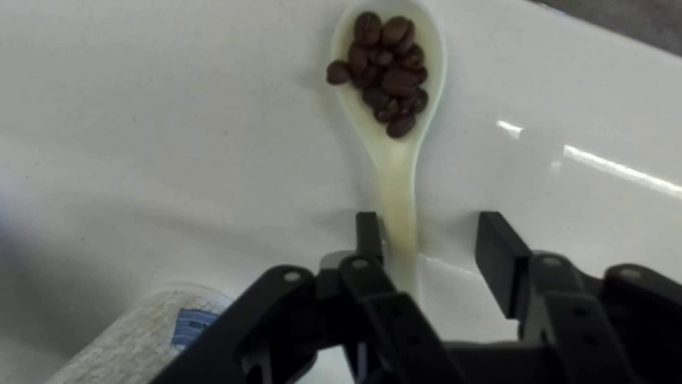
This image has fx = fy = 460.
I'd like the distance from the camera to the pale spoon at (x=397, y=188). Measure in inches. 6.3 inches
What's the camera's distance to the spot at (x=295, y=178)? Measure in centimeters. 17.1 centimeters
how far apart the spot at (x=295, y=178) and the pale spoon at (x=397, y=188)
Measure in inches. 1.5 inches
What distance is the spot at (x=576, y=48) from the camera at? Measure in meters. 0.143 meters
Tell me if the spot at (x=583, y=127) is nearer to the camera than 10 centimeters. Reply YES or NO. NO
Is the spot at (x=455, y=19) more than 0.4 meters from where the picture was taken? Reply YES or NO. NO
